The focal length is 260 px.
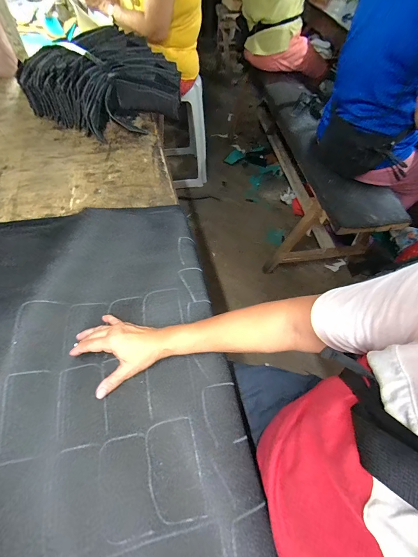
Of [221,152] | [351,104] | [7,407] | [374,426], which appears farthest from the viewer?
[221,152]

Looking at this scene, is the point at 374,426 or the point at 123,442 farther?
the point at 123,442

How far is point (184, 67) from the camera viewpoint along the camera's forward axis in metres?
1.194

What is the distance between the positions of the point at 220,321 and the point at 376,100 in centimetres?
87.1

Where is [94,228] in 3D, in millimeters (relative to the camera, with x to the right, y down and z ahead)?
(-228, -99, 519)

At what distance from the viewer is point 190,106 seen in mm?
1376

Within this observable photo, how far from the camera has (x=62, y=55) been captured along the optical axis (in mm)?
724

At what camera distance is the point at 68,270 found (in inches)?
18.34

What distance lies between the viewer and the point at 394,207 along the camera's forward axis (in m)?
0.951

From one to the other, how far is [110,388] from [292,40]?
181.3 cm

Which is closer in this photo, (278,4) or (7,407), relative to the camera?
(7,407)

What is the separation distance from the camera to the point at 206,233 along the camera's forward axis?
1596 millimetres

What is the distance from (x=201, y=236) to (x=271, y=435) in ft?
4.276

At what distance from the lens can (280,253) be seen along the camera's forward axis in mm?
1242

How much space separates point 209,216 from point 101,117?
0.931m

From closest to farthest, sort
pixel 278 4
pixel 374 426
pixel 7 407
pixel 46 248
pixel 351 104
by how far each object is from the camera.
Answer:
pixel 374 426 → pixel 7 407 → pixel 46 248 → pixel 351 104 → pixel 278 4

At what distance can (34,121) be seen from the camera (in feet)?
2.412

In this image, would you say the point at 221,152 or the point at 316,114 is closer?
the point at 316,114

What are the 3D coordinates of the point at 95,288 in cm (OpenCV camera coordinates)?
(-20.4, 1.9, 47.1)

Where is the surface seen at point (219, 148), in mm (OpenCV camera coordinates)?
(73, -920, 1857)

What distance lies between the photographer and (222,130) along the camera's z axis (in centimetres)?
238.8

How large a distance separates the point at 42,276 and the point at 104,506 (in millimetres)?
350

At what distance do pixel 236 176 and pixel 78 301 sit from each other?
159.1 cm
